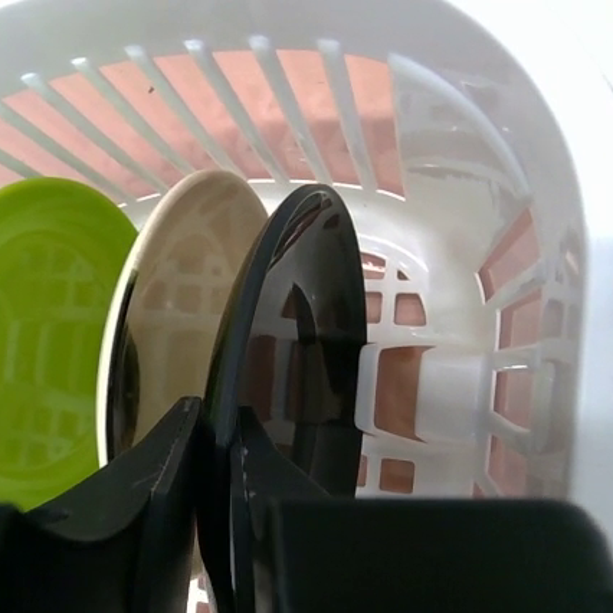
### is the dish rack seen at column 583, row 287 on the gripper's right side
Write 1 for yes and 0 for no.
1

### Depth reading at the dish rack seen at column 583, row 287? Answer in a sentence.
The camera is separated from the dish rack seen at column 583, row 287 by 11.0 cm.

